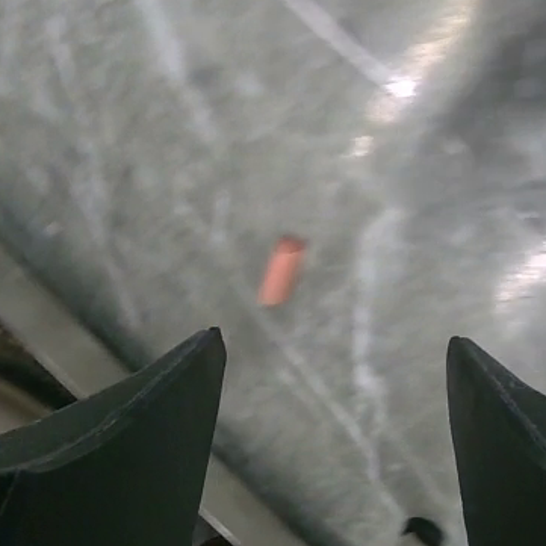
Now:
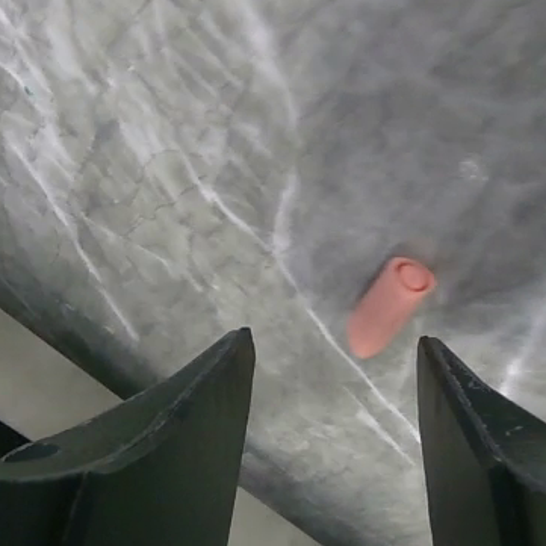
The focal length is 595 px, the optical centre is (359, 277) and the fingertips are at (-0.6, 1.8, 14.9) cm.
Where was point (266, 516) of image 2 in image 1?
[216, 476]
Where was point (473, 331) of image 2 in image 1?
[333, 288]
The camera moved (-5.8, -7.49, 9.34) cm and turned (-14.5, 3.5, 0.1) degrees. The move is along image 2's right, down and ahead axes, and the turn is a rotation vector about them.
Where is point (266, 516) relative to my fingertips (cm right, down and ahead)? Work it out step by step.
In image 1: (216, 476)
Lens distortion: small
With the camera's turn undone = (216, 476) rotated by (14.5, -3.5, -0.1) degrees = (185, 321)
Disparity in y = 321 - 516 = -195 px
Pixels from centre = 321 - 277 = 44 px
Depth = (focal length · move down - pixels from centre · move ahead) / disparity = (595 · (-7.49) - 44 · 9.34) / (-195) = (-4456.55 - 410.96) / (-195) = -4867.51 / (-195) = 25.0 cm
Right of the camera = (x - centre x) · depth / focal length = (266 - 359) · 25.0 / 595 = -3.9 cm
Down from the camera = (y - centre y) · depth / focal length = (516 - 277) · 25.0 / 595 = 10.0 cm
Offset = (right, down, depth) - fingertips = (-3.9, 10.0, 25.0) - (-0.6, 1.8, 14.9) = (-3.3, 8.2, 10.1) cm
Between the fingers? no
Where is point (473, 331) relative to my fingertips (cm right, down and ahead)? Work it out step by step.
In image 1: (333, 288)
Lens distortion: small
With the camera's turn undone = (333, 288) rotated by (14.5, -3.5, -0.1) degrees = (295, 135)
Disparity in y = 135 - 331 = -196 px
Pixels from centre = 135 - 277 = -142 px
Depth = (focal length · move down - pixels from centre · move ahead) / disparity = (595 · (-7.49) - (-142) · 9.34) / (-196) = (-4456.55 - (-1326.28)) / (-196) = -3130.27 / (-196) = 16.0 cm
Right of the camera = (x - centre x) · depth / focal length = (473 - 359) · 16.0 / 595 = 3.1 cm
Down from the camera = (y - centre y) · depth / focal length = (331 - 277) · 16.0 / 595 = 1.5 cm
Offset = (right, down, depth) - fingertips = (3.1, 1.5, 16.0) - (-0.6, 1.8, 14.9) = (3.7, -0.3, 1.1) cm
Between the fingers? maybe
